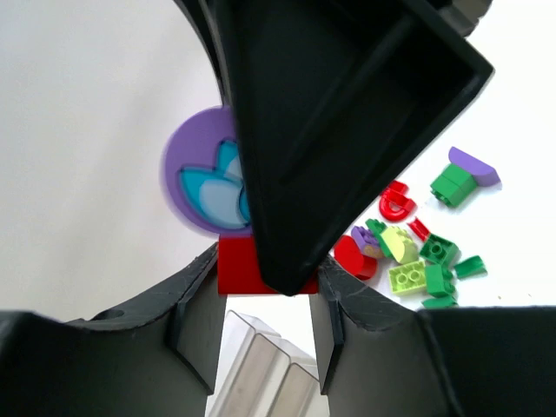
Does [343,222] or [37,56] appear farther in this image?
[37,56]

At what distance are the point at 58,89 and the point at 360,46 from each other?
517 mm

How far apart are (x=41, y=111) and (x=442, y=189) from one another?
536 millimetres

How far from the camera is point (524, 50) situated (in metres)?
0.448

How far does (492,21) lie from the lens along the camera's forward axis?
1.630ft

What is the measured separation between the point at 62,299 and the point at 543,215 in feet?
2.116

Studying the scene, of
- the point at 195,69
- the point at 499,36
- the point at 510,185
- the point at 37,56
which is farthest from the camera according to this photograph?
the point at 195,69

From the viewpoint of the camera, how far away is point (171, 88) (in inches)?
22.44

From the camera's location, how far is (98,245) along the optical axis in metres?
0.533

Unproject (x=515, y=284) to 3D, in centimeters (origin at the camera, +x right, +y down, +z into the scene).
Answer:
(24.9, 7.5, 35.6)

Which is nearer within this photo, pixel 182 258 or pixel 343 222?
pixel 343 222

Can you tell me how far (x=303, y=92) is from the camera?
8.5cm

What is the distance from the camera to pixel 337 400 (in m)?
0.081

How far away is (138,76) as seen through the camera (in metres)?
0.531

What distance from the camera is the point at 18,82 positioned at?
17.10 inches

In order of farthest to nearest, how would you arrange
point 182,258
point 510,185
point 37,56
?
1. point 182,258
2. point 37,56
3. point 510,185

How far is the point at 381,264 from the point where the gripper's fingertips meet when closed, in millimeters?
351

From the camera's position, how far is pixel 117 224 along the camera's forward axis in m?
0.549

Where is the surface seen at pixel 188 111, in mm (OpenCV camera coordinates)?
(-163, -179, 597)

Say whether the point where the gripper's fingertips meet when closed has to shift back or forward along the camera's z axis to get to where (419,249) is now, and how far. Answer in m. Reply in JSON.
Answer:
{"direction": "forward", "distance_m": 0.289}

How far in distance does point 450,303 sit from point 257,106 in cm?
37.6

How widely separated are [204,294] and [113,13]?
0.550 metres

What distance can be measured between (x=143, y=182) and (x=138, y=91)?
0.144 metres

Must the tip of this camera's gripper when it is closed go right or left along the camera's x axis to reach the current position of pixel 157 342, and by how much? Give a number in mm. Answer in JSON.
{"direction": "left", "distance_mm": 18}

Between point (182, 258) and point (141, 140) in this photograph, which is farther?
point (182, 258)

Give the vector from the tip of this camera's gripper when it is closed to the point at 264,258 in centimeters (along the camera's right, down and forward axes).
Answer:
(0.1, -0.4, -5.4)

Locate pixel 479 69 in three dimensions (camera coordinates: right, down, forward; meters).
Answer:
(0.045, -0.033, 0.077)
